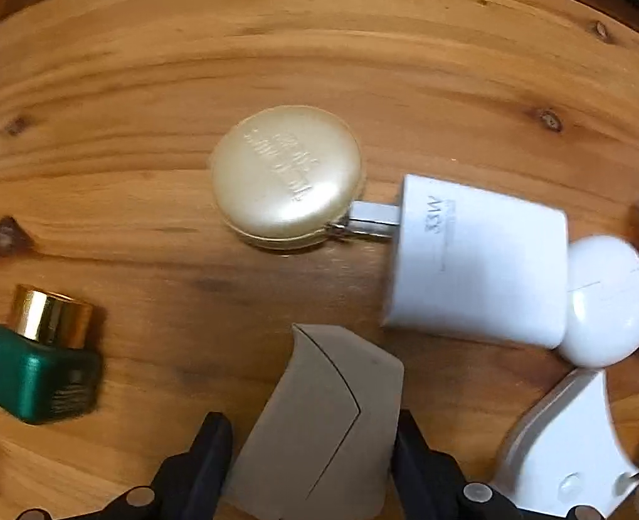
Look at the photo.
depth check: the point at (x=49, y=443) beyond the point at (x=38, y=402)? yes
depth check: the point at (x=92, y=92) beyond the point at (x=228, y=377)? yes
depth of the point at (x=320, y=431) 95 mm
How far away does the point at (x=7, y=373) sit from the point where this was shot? 88 mm
